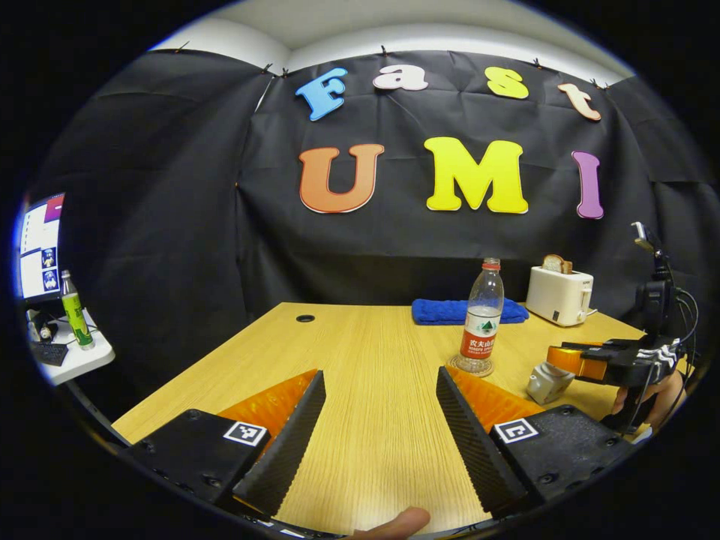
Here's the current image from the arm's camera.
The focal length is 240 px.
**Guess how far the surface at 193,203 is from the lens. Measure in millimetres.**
624 mm.

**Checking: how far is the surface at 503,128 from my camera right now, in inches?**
23.7 in.

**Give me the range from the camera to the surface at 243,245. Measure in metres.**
Approximately 0.809 m.

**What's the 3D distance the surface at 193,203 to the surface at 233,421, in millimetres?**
Approximately 813 mm.

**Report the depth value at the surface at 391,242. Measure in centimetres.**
I'd estimate 73.2 cm.

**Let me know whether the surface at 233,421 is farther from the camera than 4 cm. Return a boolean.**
true

